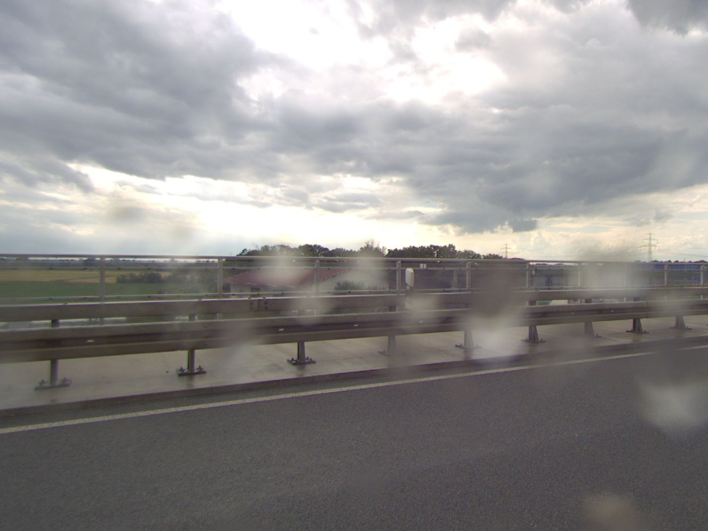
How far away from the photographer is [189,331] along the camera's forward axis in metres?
6.23

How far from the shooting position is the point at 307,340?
324 inches

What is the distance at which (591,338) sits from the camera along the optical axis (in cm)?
827

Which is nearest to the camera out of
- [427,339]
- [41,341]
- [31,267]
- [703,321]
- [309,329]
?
[41,341]

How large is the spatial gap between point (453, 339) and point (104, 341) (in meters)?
4.58

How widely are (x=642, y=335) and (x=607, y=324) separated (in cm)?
111

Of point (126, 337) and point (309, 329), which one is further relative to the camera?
point (309, 329)

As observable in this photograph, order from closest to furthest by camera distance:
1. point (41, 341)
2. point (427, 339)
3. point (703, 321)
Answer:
point (41, 341) < point (427, 339) < point (703, 321)

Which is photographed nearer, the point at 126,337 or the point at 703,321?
the point at 126,337

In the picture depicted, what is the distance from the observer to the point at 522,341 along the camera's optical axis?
26.8 ft

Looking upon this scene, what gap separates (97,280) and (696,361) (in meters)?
9.12

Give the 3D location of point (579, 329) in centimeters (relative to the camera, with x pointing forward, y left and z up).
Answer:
(922, -413, -112)

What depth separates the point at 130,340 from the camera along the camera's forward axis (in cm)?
591

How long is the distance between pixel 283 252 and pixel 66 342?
15.8 ft

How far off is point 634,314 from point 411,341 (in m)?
4.85

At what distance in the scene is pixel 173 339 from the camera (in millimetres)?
6107

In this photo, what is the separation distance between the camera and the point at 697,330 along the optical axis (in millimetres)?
9147

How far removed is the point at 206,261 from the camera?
376 inches

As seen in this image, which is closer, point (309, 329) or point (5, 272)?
point (309, 329)

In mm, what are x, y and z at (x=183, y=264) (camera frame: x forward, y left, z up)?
(9517, 2906, 17)

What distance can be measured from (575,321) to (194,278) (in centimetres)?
739

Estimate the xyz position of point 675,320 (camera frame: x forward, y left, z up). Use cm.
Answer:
(1016, -664, -110)

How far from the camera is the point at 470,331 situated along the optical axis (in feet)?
26.0
